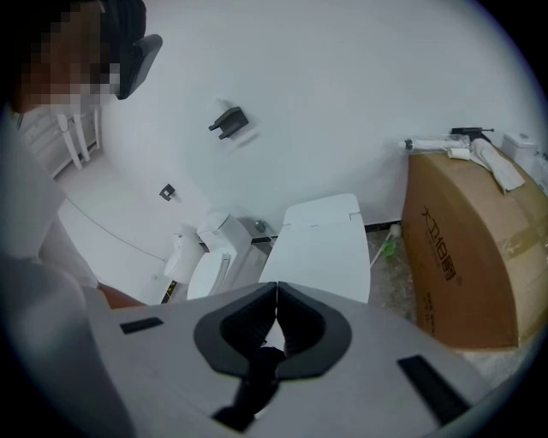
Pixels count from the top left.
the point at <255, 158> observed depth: 28.1 inches.
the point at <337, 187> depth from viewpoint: 28.3 inches.
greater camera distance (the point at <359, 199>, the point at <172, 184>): The point at <172, 184>.
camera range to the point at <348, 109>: 16.2 inches.
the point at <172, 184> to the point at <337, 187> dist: 58.4 inches.
